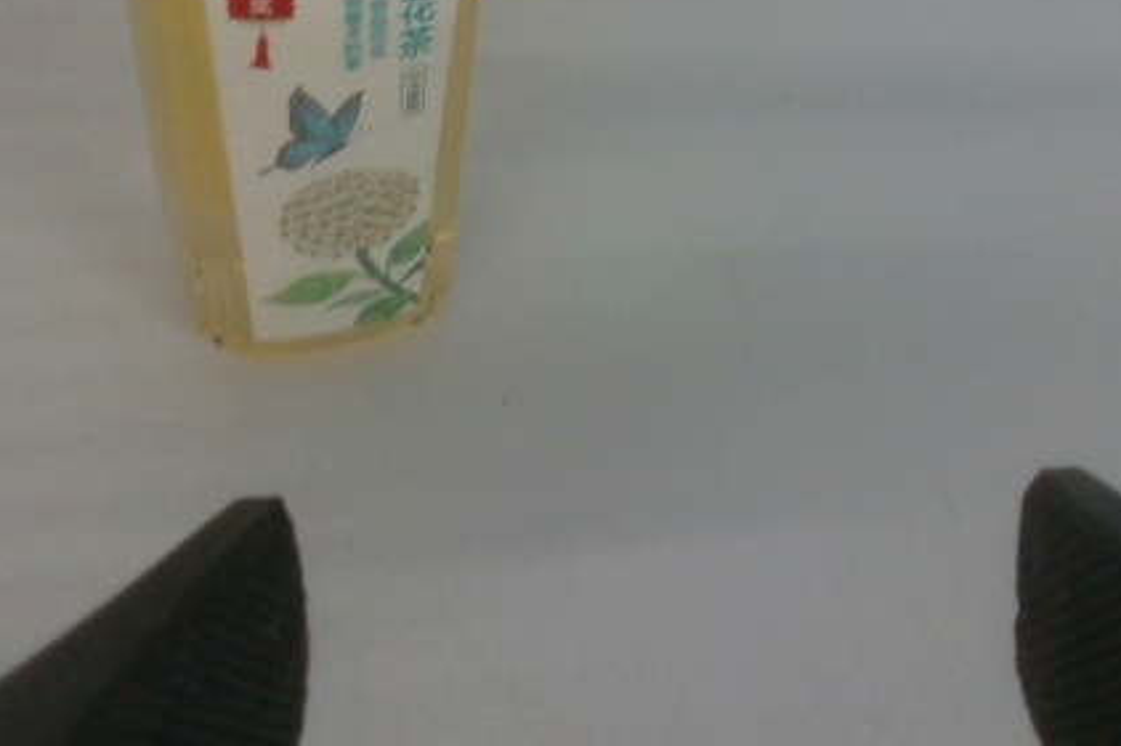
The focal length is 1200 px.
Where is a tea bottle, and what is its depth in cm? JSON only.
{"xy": [325, 83], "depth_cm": 22.6}
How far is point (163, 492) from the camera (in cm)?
26.1
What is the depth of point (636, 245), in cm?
33.7
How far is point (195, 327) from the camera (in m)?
0.29
